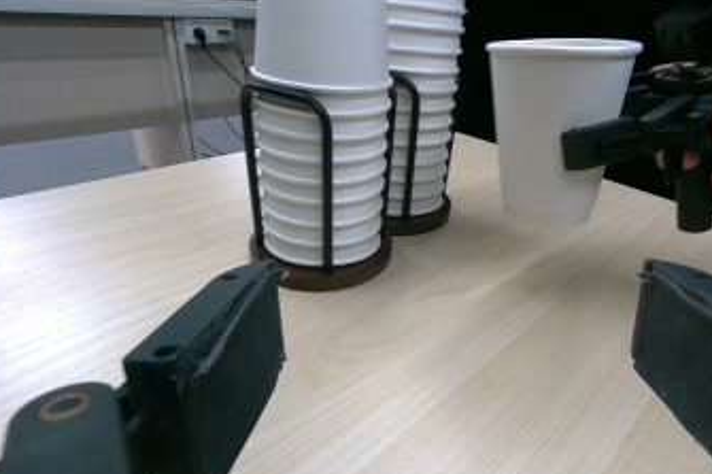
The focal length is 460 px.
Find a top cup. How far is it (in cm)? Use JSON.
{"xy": [321, 45], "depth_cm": 25.2}
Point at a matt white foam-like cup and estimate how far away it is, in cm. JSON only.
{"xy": [560, 75], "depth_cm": 25.2}
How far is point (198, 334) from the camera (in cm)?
7.0
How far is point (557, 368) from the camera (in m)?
0.27
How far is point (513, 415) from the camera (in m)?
0.24
